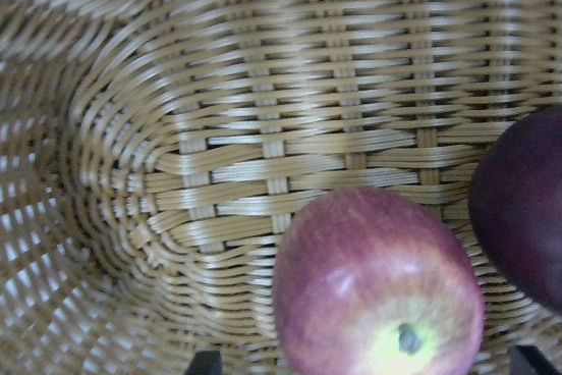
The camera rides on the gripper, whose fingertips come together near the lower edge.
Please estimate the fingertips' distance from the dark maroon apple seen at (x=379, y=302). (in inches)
Roughly 1.0 in
